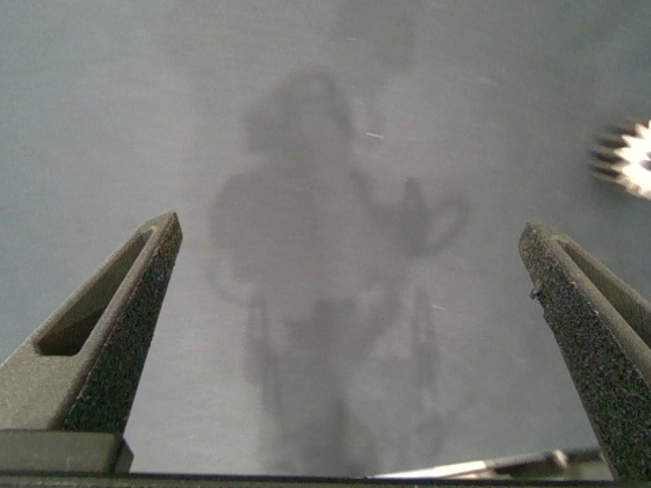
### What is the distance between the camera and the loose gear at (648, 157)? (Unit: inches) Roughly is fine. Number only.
10

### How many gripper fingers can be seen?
Two gripper fingers can be seen.

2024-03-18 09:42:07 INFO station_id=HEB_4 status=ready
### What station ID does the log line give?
The log line gives the station ID as HEB_4.

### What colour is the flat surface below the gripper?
Grey

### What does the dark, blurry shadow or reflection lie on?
It lies on the smooth grey surface between the two gripper fingers.

